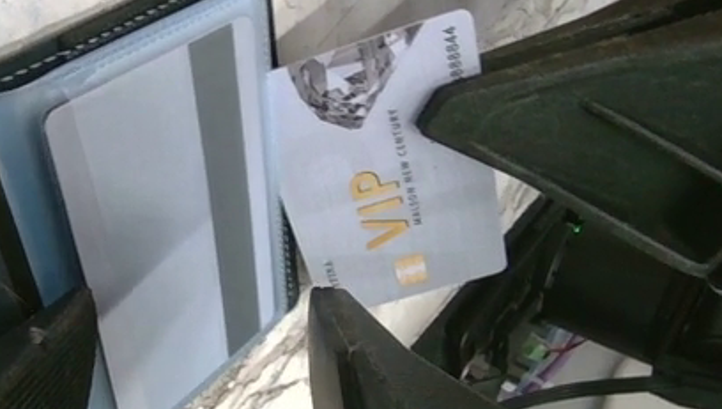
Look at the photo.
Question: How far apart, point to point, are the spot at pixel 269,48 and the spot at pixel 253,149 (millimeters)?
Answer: Around 24 millimeters

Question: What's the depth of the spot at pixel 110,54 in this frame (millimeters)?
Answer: Around 134 millimeters

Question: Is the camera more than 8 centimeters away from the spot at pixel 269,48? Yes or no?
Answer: Yes

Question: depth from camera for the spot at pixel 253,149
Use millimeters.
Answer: Around 173 millimeters

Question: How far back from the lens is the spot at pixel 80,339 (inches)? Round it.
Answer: Around 5 inches

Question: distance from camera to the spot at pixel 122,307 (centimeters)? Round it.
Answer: Around 15 centimeters

